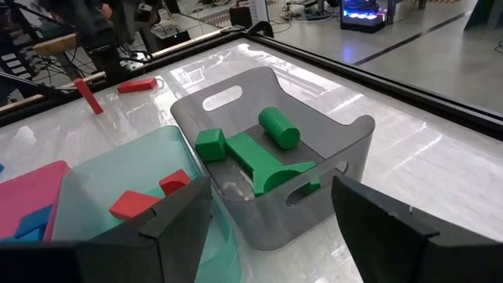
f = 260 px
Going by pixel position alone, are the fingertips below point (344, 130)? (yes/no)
Yes.
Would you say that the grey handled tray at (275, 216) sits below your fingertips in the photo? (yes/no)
Yes.
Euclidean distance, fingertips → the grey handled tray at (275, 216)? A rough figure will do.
Approximately 0.09 m.
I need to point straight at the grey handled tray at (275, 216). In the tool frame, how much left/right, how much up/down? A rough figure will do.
0.01 m to the right, 0.06 m down.
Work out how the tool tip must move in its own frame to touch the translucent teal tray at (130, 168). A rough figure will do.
0.15 m to the left, 0.08 m down, 0.17 m forward.
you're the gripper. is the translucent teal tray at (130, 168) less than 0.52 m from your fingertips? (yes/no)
Yes.
